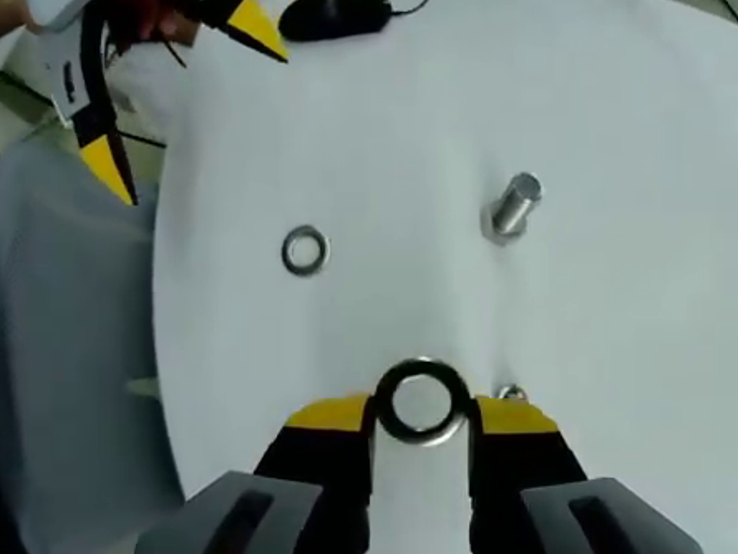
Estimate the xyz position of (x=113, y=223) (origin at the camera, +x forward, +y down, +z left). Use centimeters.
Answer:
(25.4, -4.1, 23.3)

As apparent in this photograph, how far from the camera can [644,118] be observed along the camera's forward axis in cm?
22.3

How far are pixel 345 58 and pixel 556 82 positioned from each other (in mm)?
190

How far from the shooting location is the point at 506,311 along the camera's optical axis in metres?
0.219

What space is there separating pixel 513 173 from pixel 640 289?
134 millimetres

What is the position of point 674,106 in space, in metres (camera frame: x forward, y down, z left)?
(0.219, -0.164, -0.300)

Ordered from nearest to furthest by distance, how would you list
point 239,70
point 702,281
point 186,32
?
1. point 702,281
2. point 239,70
3. point 186,32

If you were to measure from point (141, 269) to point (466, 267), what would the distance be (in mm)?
280

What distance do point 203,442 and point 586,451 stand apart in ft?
0.935

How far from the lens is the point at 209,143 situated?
0.276 meters

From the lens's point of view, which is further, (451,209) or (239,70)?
(239,70)

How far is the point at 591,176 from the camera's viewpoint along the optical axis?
0.224 meters

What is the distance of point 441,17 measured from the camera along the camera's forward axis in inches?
10.50

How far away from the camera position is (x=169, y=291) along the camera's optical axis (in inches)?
10.18

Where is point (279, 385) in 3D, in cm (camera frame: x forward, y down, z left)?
(23.3, 7.6, 6.3)

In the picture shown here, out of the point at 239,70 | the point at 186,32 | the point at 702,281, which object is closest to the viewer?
the point at 702,281

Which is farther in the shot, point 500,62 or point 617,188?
point 500,62

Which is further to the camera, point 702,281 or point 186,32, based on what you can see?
point 186,32

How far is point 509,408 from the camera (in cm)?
9.4

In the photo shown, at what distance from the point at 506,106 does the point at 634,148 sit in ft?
0.396

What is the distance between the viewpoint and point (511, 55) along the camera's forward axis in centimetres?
25.0

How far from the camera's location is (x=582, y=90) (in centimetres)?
23.6

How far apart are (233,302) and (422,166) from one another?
0.171m
